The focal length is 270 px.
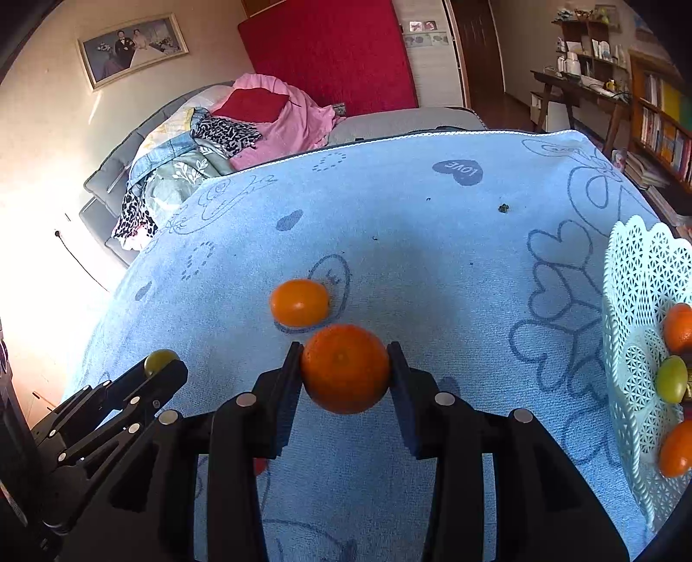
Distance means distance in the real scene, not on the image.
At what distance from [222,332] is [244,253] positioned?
0.10 meters

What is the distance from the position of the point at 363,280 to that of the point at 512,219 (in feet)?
0.50

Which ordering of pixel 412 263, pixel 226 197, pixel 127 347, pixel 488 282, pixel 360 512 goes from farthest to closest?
1. pixel 226 197
2. pixel 127 347
3. pixel 412 263
4. pixel 488 282
5. pixel 360 512

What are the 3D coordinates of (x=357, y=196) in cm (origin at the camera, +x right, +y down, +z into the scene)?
(1.7, -10.0, 29.6)

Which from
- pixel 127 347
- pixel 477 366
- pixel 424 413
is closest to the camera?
pixel 424 413

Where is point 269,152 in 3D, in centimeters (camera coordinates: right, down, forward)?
(-35.7, -63.9, 115.5)

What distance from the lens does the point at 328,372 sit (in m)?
0.10

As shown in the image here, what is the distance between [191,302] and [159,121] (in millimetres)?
1964

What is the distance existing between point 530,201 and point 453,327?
17.0 centimetres

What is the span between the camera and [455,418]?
0.07m

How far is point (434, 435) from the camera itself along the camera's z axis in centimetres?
6.5

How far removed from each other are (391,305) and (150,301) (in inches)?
11.70

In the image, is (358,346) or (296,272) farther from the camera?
(296,272)

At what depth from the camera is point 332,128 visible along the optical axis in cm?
175.8

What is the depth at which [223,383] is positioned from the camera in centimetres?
18.2

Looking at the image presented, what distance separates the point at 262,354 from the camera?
0.19m

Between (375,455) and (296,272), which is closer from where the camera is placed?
(375,455)

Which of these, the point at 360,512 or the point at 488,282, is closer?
the point at 360,512

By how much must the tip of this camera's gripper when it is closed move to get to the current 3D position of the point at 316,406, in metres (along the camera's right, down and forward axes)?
(-0.018, 0.041, 0.025)

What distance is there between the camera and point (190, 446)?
2.44 inches

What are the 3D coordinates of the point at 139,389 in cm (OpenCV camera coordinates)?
(-11.7, 6.1, 11.1)

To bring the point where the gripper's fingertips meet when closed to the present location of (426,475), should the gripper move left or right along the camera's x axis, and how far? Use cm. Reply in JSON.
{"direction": "right", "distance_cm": 4.3}

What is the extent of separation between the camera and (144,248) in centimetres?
38.8

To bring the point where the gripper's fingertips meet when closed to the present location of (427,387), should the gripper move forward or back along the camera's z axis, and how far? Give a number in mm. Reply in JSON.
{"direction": "back", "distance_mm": 45}

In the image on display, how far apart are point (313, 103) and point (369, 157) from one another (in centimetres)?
195.9

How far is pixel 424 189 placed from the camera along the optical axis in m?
0.27

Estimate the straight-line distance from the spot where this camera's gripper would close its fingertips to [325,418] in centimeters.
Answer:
5.1
